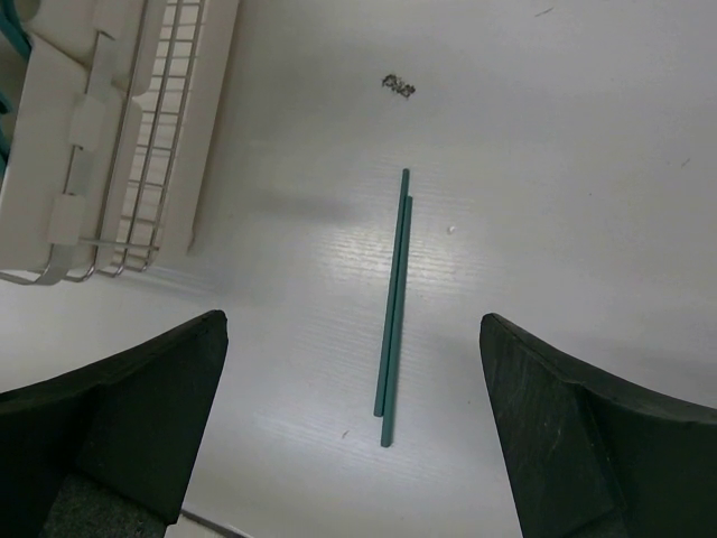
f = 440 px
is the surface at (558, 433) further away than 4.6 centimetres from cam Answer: yes
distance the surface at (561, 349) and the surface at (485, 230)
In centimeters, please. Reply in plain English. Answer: The segment joining the surface at (561, 349) and the surface at (485, 230) has a length of 9.6 centimetres.
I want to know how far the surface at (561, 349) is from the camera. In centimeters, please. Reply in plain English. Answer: The camera sees the surface at (561, 349) at a depth of 29.5 centimetres.
